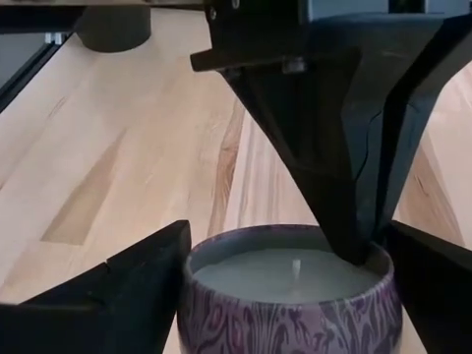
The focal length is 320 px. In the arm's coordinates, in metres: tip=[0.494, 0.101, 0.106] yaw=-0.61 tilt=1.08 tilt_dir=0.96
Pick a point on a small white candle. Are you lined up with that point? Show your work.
Small white candle: at (280, 275)
Spot straight below the gripper: (293, 232)
Offset right in the picture ≈ -0.005 m
Offset up in the picture ≈ -0.018 m
Picture right, in the arm's axes = (cos(yaw), sin(yaw)) = (cos(-0.61), sin(-0.61)) = (0.820, -0.573)
Picture up, in the arm's axes = (-sin(yaw), cos(yaw)) = (0.573, 0.820)
Move = offset right × picture right + offset up × picture up = -0.005 × (0.820, -0.573) + (-0.018) × (0.573, 0.820) = (-0.014, -0.012) m
Target = tip + move = (0.494, 0.101) + (-0.014, -0.012) = (0.480, 0.089) m
Length of the move = √((-0.014)² + (-0.012)²) = 0.018 m
Lined up (within 0.02 m)? 0.018 < 0.02, so yes
